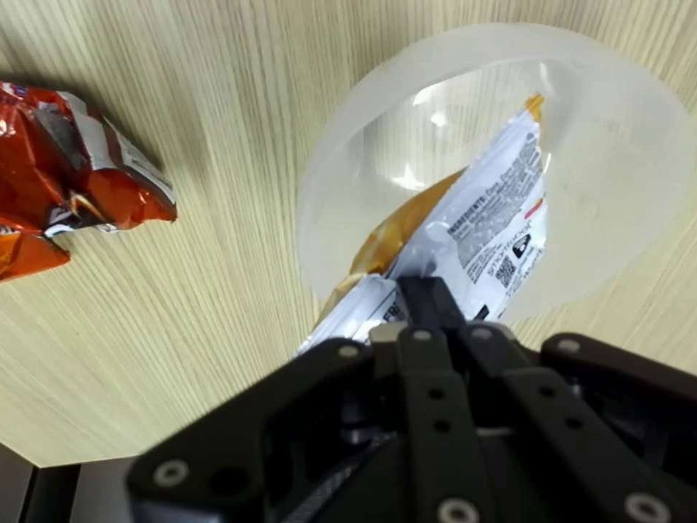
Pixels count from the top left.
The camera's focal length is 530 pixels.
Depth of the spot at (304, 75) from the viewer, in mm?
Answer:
296
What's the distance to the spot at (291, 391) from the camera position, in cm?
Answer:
10.5
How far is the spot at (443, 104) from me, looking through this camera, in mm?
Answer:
322
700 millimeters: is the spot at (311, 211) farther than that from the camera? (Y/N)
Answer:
N.
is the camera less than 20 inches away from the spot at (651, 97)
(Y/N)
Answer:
Y.
